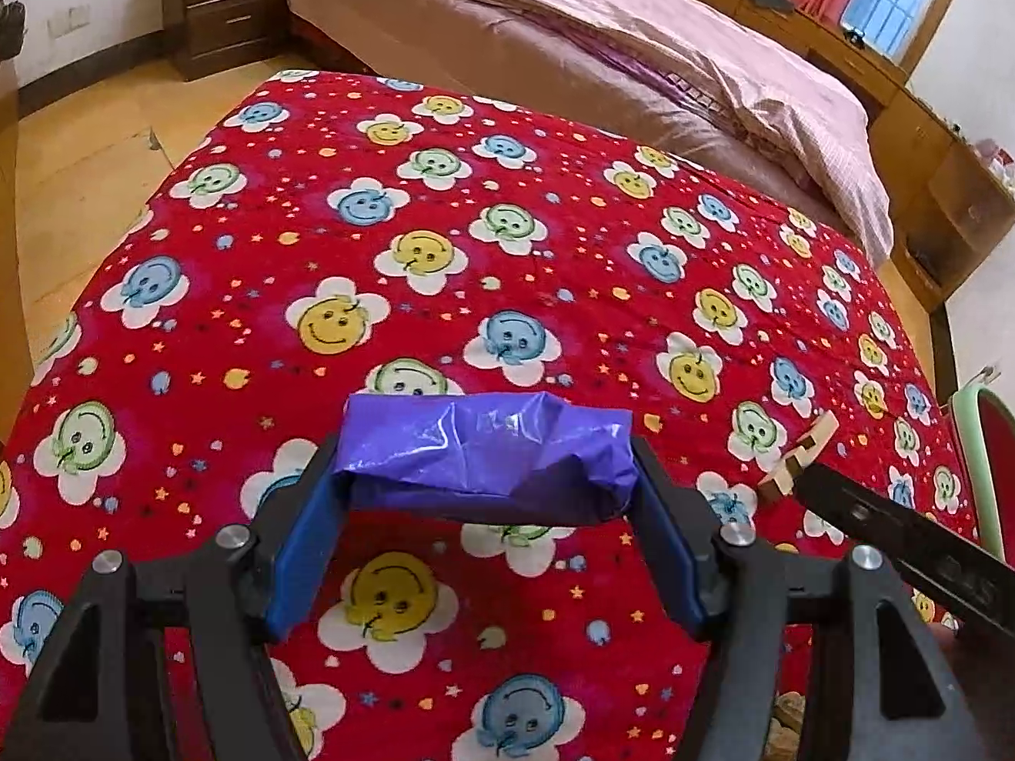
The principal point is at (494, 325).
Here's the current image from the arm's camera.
**Question:** Locate the purple plastic wrapper in 3D relative to the camera. Output x, y, z in cm, where the axes are x right, y up, z backward.
**Answer:** (-0.2, -3.1, -10.3)

